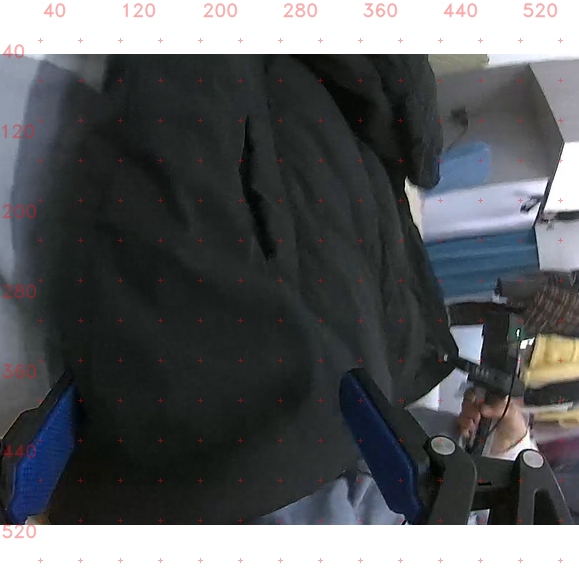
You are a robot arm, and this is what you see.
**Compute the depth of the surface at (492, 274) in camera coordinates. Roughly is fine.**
I'd say 2083 millimeters.

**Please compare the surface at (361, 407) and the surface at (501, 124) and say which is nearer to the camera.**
The surface at (361, 407) is closest.

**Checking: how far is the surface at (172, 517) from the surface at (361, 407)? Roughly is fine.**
Looks like 72 millimeters.

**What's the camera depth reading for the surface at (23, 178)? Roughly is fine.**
Approximately 89 millimeters.

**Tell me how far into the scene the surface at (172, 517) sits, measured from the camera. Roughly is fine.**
Roughly 97 millimeters from the viewpoint.

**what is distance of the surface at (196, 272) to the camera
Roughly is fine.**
Somewhere near 101 millimeters.

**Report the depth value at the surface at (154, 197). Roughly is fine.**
Its depth is about 98 millimeters.

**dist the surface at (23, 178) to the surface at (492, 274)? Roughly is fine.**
They're about 2465 millimeters apart.

